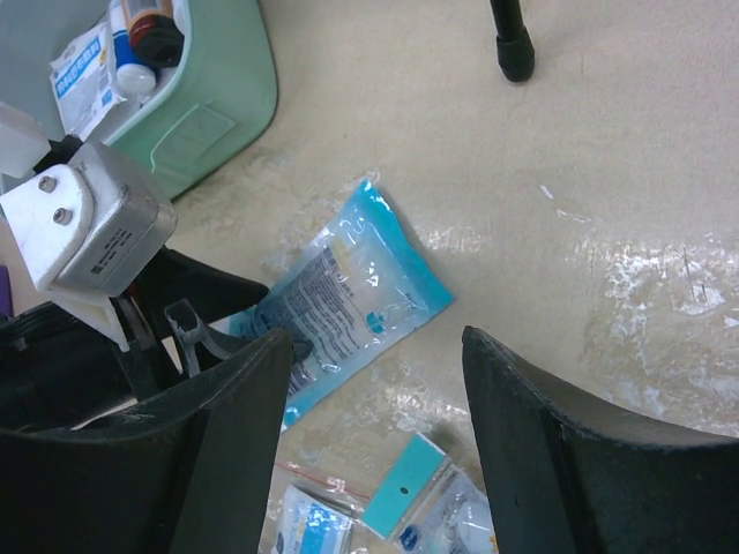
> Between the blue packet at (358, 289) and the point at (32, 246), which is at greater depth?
the blue packet at (358, 289)
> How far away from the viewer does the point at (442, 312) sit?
266 millimeters
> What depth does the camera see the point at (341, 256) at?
301 millimeters
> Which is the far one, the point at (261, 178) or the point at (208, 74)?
the point at (261, 178)
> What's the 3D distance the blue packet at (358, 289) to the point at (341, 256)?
25 millimeters
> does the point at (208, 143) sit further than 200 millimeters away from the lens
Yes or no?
yes
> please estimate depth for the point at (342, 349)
298 millimeters
